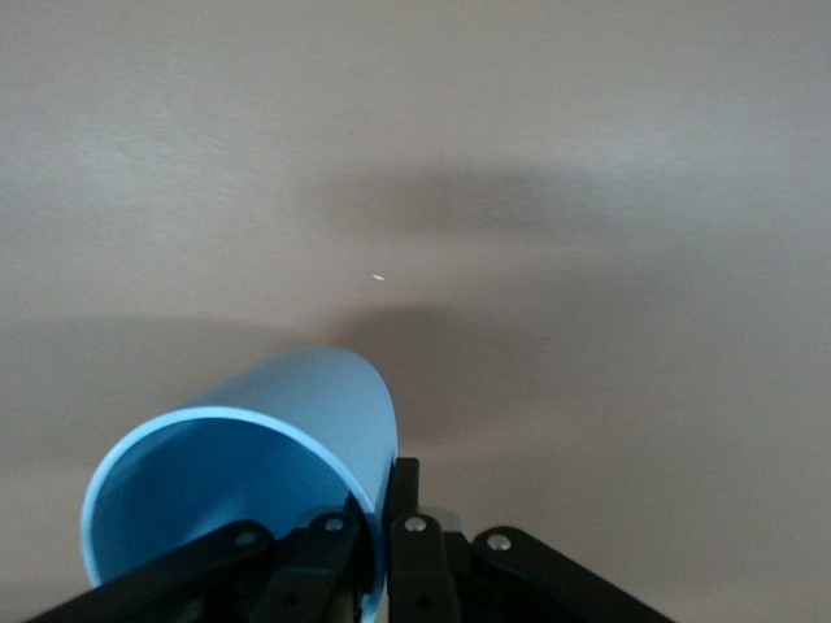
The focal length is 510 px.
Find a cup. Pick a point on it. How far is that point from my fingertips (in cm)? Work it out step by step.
Where the fingertips would meet: at (387, 507), depth ≈ 16.4 cm
Cup: at (247, 480), depth ≈ 19.3 cm
Ahead = object depth − fingertip depth = 19.3 − 16.4 = 2.9 cm
Right of the fingertips ≈ -5.6 cm
Down from the fingertips ≈ 0.1 cm
Total distance = √(ahead² + right² + down²) = √(2.9² + (-5.6)² + 0.1²) = 6.3 cm
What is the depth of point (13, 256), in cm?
22.9
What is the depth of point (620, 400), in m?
0.293
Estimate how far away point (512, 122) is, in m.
0.246
